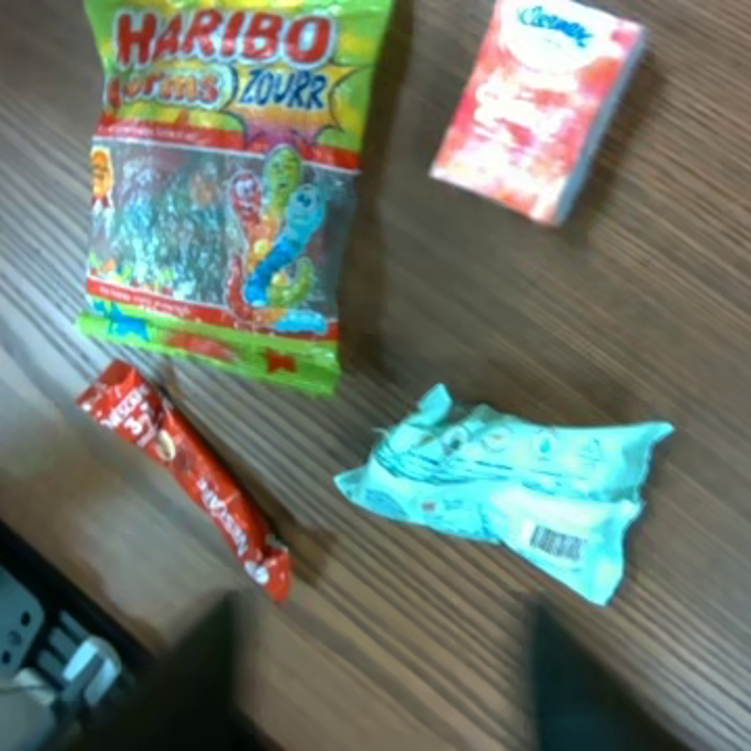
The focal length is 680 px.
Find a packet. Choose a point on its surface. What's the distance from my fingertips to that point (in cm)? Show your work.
Where the fingertips would meet: pixel (380, 622), depth: about 9.5 cm
Packet: pixel (482, 476), depth: about 26.3 cm
Forward = object depth - fingertip depth = 26.3 - 9.5 = 16.8 cm
Right of the fingertips: about 3.9 cm
Down from the fingertips: about 0.5 cm
Total distance = sqrt(forward^2 + right^2 + down^2) = sqrt(16.8^2 + 3.9^2 + 0.5^2) = 17.3 cm
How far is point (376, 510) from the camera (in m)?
0.302
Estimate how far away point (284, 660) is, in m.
0.364
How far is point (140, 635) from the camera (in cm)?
39.3
